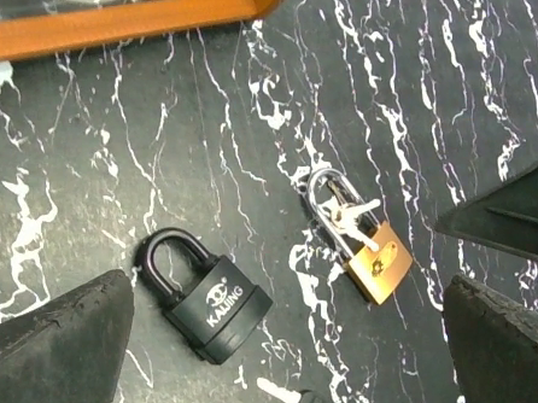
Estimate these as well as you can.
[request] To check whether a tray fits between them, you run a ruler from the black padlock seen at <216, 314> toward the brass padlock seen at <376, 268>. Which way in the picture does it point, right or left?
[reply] right
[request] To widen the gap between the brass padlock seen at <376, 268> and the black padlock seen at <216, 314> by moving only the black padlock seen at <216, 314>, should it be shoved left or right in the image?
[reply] left
